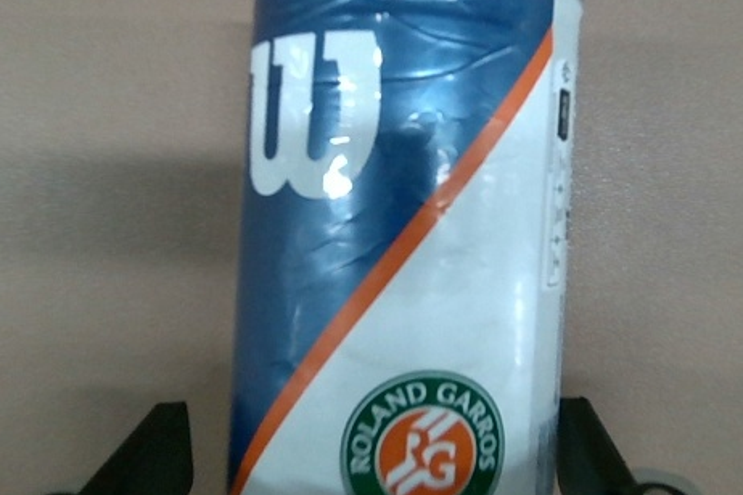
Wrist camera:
Quick sanity check: is the can at (398, 249) closer than 100 mm to the end effector tips?
[A] No
[B] Yes
B
